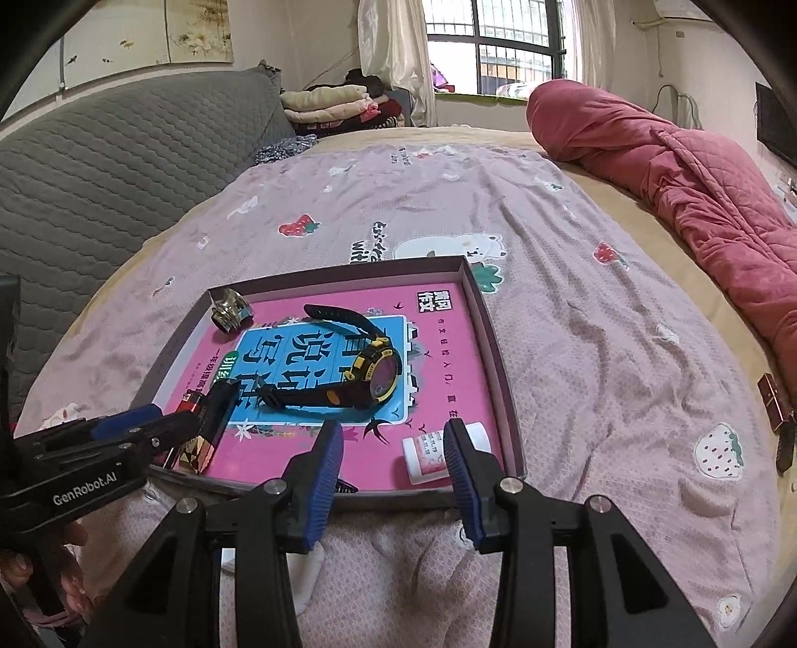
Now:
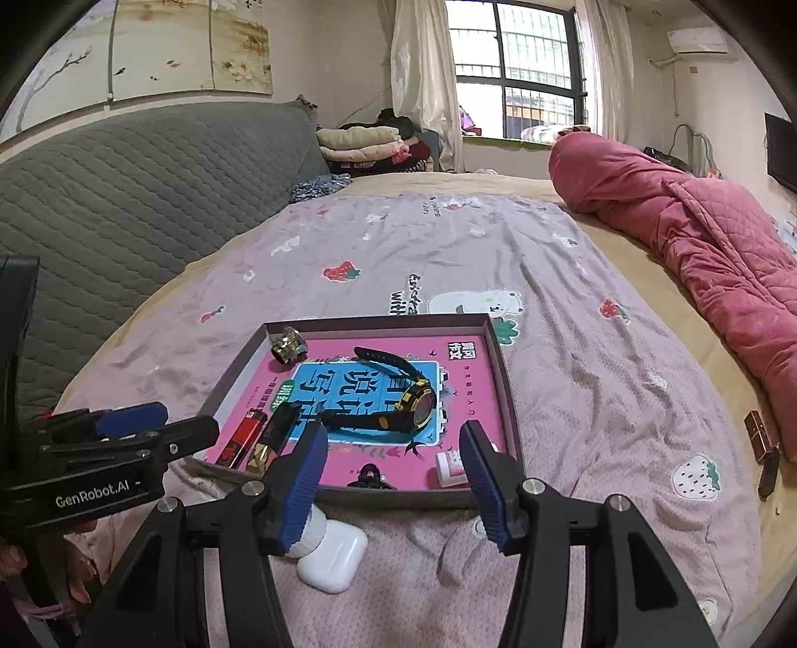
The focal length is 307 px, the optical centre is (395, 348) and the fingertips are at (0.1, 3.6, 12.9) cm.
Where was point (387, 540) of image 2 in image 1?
[348, 551]
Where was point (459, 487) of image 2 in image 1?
[436, 484]
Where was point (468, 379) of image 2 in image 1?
[443, 335]
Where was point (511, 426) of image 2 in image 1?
[501, 394]
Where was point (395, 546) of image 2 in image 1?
[358, 558]
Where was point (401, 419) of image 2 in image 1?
[354, 392]
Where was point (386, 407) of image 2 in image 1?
[339, 377]
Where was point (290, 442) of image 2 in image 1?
[229, 428]
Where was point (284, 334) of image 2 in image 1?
[225, 298]
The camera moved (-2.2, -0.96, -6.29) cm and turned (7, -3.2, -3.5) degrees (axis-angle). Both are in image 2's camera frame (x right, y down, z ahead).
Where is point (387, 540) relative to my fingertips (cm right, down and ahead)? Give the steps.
Match in image 1: (348, 551)
Lens distortion: noticeable, but triangulation still works here
Without the rotation = (348, 551) rotated by (-7, 3.2, 3.5) degrees = (347, 605)
Parallax in y = 605 − 540 = 65 px
Pixels from centre = 605 − 348 = 257 px
Depth = (focal length × move down − pixels from centre × move ahead) / parallax = (307 × (-0.96) − 257 × (-6.29)) / 65 = (-294.72 − (-1616.53)) / 65 = 1321.81 / 65 = 20.3 cm
Right of the camera ≈ -0.7 cm
Down from the camera ≈ 14.8 cm
Offset = (right, down, depth) − fingertips = (-0.7, 14.8, 20.3) − (0.1, 3.6, 12.9) = (-0.8, 11.2, 7.4) cm
Would the fingertips close on that exact spot? no
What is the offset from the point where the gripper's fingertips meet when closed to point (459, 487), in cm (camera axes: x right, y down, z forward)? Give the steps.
Match in image 1: (436, 484)
Lens distortion: too large to triangulate
Depth by eye ≈ 21.1 cm
Right of the camera ≈ 4.8 cm
Down from the camera ≈ 10.4 cm
Offset = (right, down, depth) − fingertips = (4.8, 10.4, 21.1) − (0.1, 3.6, 12.9) = (4.7, 6.8, 8.2) cm
Would the fingertips close on that exact spot? no
